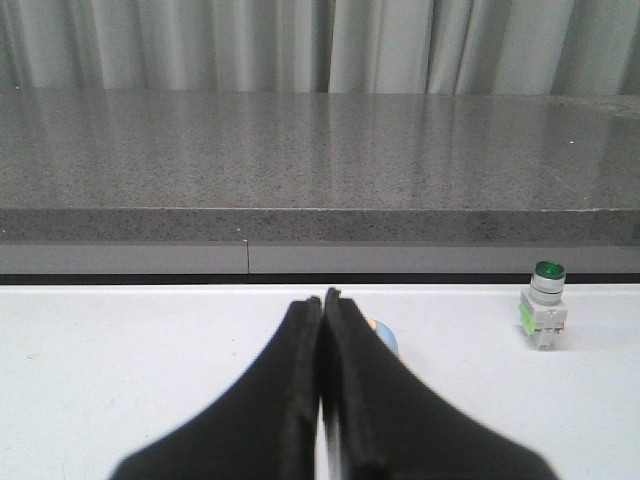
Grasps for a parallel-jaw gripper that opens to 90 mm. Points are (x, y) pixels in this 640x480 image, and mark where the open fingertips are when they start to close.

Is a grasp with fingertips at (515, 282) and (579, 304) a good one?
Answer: Yes

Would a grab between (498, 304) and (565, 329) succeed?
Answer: No

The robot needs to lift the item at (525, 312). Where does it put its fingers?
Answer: [[516, 288], [573, 303]]

